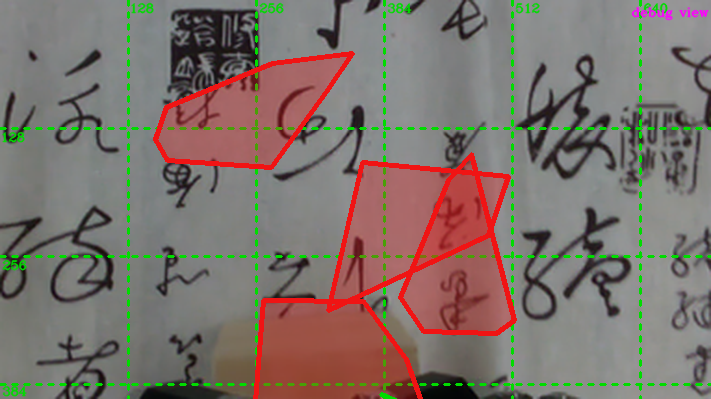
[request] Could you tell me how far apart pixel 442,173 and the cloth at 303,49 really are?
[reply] 0.066 metres
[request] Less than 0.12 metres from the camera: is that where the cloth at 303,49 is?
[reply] no
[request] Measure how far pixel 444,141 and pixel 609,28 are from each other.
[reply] 0.071 metres
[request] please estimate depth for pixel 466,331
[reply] 0.299 metres
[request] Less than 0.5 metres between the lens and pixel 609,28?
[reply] yes
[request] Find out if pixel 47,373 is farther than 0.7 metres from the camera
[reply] no
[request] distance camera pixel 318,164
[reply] 0.293 metres
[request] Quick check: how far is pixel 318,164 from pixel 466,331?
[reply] 0.079 metres
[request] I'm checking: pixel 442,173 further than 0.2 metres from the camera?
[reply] yes
